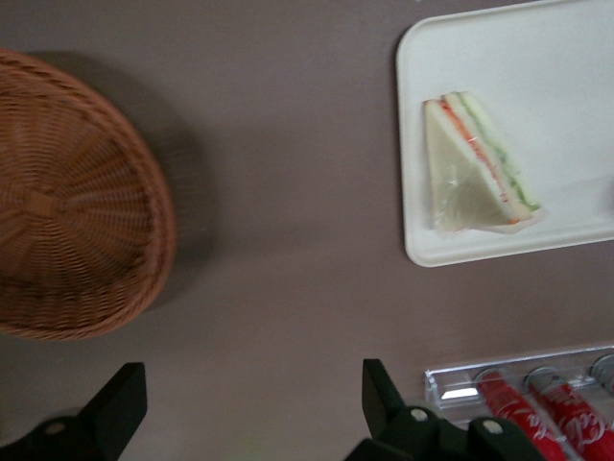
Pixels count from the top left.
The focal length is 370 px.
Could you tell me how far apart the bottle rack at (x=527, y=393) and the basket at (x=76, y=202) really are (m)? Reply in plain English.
Roughly 0.626 meters.

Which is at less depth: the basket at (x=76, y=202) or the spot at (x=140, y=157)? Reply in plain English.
That would be the spot at (x=140, y=157).

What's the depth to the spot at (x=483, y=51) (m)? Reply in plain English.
About 0.369 meters from the camera.

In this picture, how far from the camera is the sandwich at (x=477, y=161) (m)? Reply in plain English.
Its depth is about 0.351 meters.

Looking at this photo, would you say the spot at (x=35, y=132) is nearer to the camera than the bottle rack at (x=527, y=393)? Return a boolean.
True

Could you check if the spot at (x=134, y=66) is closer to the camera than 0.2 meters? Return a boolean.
False

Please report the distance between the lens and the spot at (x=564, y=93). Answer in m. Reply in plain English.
Somewhere near 0.390 meters.

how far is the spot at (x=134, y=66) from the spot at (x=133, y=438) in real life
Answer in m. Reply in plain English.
That's roughly 0.512 meters.

